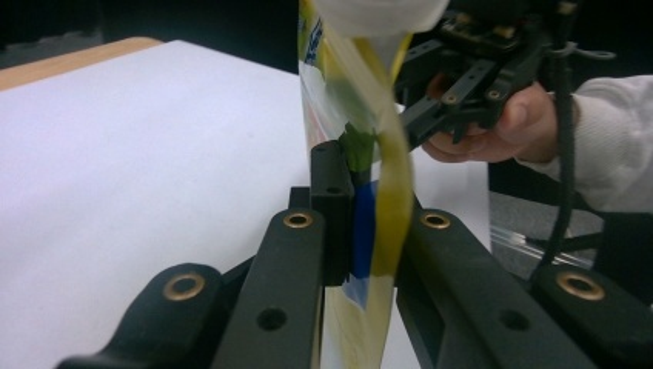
The photo places the spot at pixel 39,166 at a depth of 27.8 centimeters.
The photo places the spot at pixel 527,76 at a depth of 20.2 centimeters.
Measured from the camera, the spot at pixel 120,46 is 54.3 centimeters away.
Measured from the camera, the spot at pixel 464,251 is 6.7 centimeters away.
